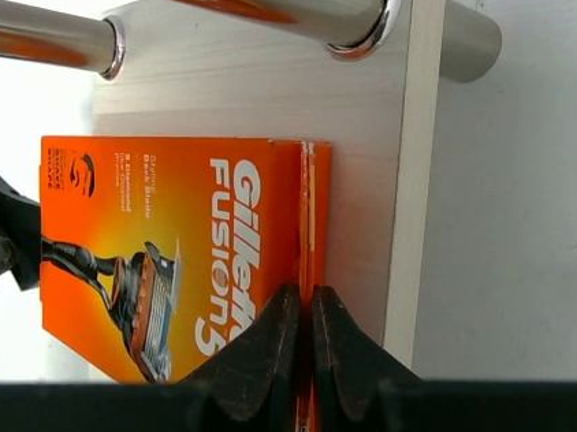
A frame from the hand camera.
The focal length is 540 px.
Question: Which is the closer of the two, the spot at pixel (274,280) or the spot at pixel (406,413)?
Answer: The spot at pixel (406,413), by the look of it.

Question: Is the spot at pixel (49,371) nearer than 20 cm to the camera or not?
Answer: nope

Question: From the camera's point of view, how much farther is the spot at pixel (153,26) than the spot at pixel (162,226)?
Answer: It's 4.8 cm deeper.

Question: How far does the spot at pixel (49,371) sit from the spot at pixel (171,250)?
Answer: Close to 42.7 cm.

